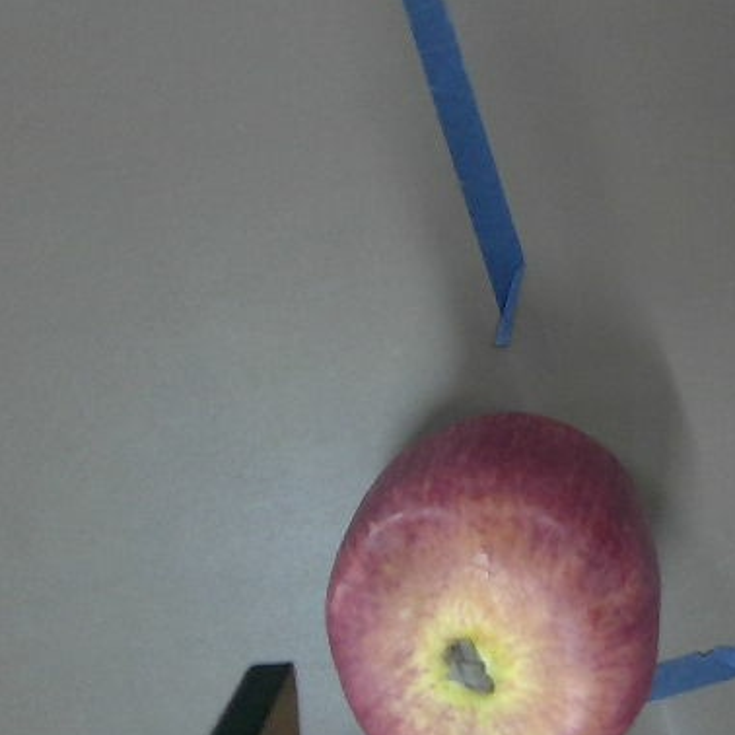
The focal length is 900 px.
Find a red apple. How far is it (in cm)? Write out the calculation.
Location: (492, 592)
Edges: (327, 604), (658, 604)
Span in pixels = 658 - 327 = 331 px
Physical span ≈ 6.6 cm
Distance = focal length × physical span / span in pixels = 900 × 6.6 / 331 = 17.9 cm
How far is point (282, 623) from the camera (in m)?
0.24
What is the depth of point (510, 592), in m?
0.17
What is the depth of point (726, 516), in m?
0.23
